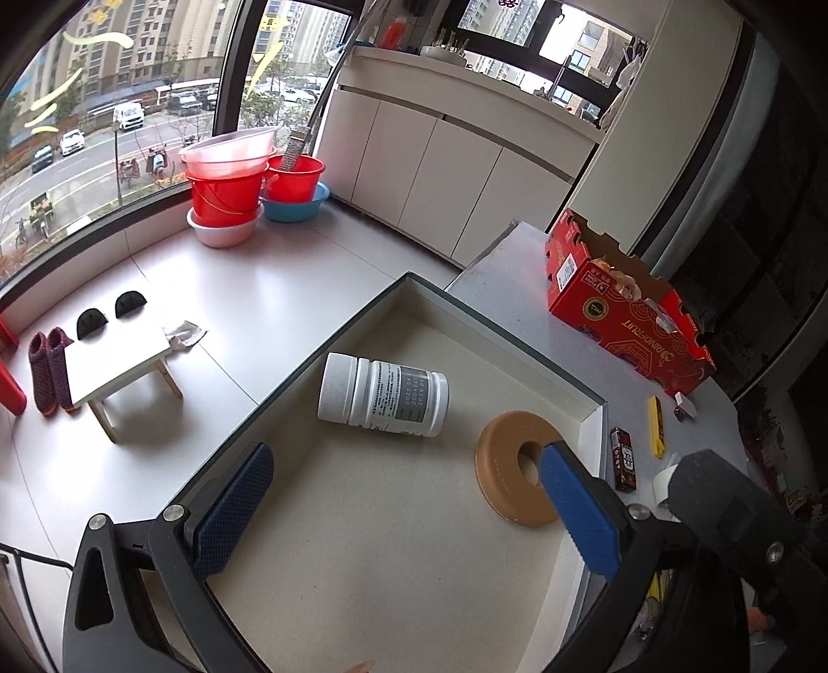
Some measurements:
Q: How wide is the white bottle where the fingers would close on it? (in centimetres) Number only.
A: 3.7
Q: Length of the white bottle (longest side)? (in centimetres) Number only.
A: 6.9
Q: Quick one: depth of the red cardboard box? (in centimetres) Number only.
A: 32.9
